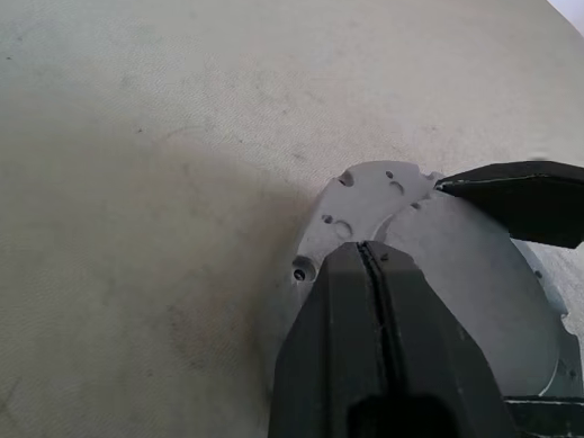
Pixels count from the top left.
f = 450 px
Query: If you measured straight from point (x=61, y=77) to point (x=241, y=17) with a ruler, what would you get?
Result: 7.9 cm
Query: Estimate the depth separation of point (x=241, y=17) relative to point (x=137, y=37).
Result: 3.1 cm
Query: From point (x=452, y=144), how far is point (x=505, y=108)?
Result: 6.9 cm
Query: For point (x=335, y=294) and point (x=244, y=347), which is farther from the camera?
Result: point (x=244, y=347)
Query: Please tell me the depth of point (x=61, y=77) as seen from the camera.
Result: 12.5 cm
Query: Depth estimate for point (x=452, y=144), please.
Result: 20.1 cm
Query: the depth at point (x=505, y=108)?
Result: 24.4 cm
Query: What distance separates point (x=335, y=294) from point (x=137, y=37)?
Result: 11.6 cm
